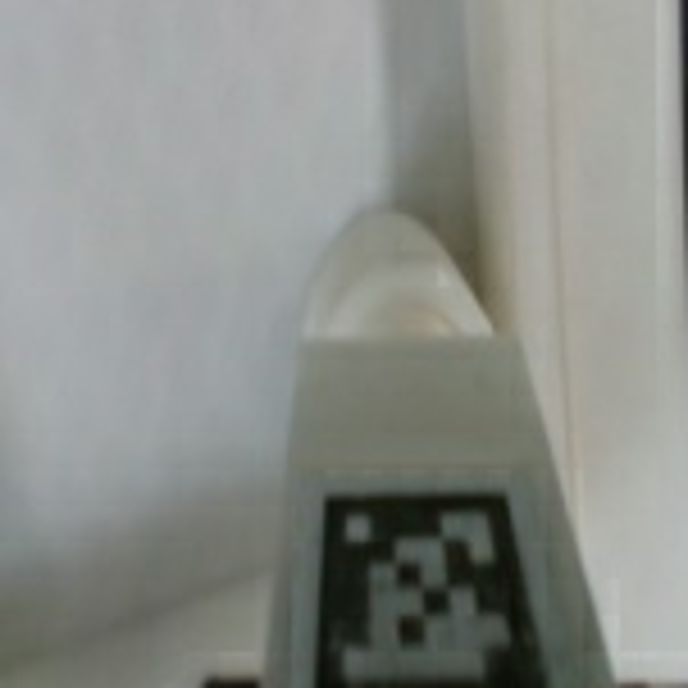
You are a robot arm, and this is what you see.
### Need depth of the point at column 567, row 170 from the camera. Answer in a sentence.
The range from the camera to the point at column 567, row 170 is 11.0 cm.

### how far away is the point at column 225, row 20 from the camera in this shot
Answer in a sentence.
From where the picture was taken, the point at column 225, row 20 is about 12.8 cm away.

### How far is the point at column 544, row 261 from the point at column 567, row 170? Answer in a sentence.
The straight-line distance between the point at column 544, row 261 and the point at column 567, row 170 is 0.9 cm.

### The point at column 47, row 658 — depth? Answer in a sentence.
The camera is separated from the point at column 47, row 658 by 14.2 cm.

### The point at column 544, row 261 is how far from the camera? Answer in a sentence.
Relative to the camera, the point at column 544, row 261 sits at a depth of 11.3 cm.

### The point at column 243, row 585 is how far from the camera? Answer in a sentence.
The point at column 243, row 585 appears at a camera distance of 14.2 cm.

